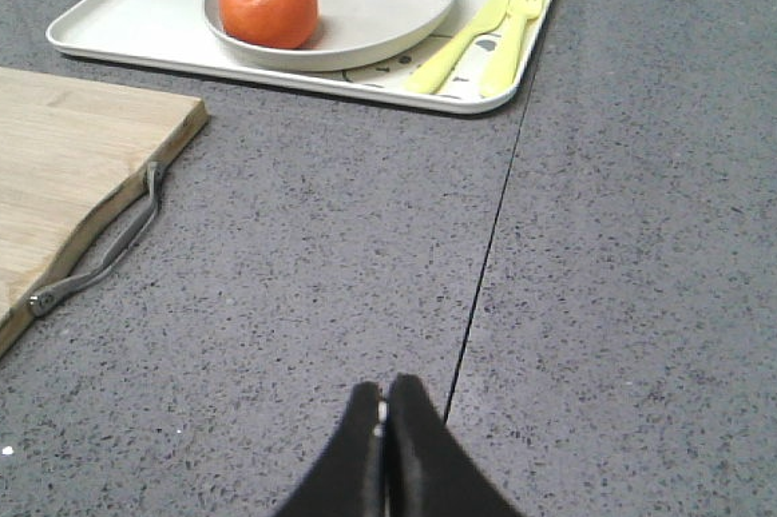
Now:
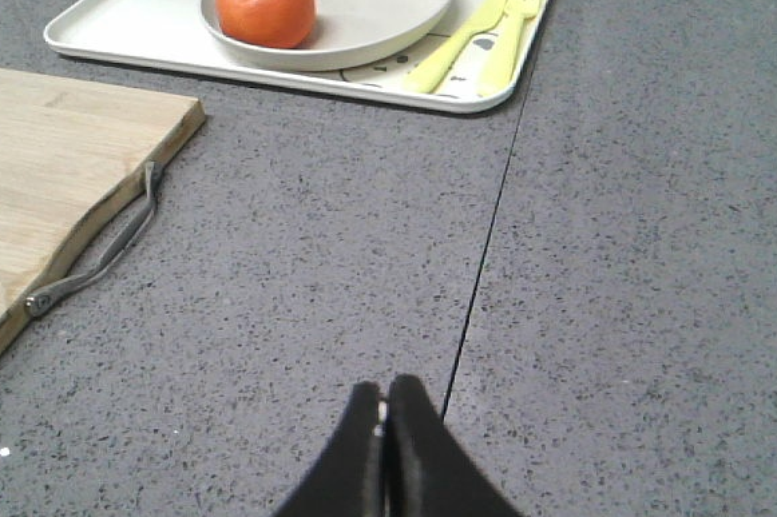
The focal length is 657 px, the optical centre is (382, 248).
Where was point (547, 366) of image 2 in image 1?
[550, 367]
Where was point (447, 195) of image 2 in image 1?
[449, 196]
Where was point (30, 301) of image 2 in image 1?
[33, 300]
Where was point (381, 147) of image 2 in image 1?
[384, 148]
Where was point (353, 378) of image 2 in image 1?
[356, 379]
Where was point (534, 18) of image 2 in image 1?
[536, 19]
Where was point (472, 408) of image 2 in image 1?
[475, 408]
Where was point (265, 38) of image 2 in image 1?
[267, 38]
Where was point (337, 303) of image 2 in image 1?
[340, 304]
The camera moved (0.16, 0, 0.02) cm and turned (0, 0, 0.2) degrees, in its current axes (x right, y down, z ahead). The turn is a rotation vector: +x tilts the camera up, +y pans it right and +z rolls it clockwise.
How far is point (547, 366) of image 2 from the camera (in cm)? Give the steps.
Same point in image 1: (550, 367)
Lens distortion: small
With the camera's turn undone = (550, 367) rotated by (0, 0, -0.2) degrees = (550, 366)
Parallax in x = 550 - 547 = 3 px, too small to triangulate
Depth: about 29.6 cm
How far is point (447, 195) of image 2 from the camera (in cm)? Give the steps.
Same point in image 1: (449, 196)
Lens distortion: small
With the camera's turn undone = (449, 196) rotated by (0, 0, -0.2) degrees = (449, 196)
Parallax in x = 449 - 447 = 2 px, too small to triangulate
Depth: about 38.0 cm
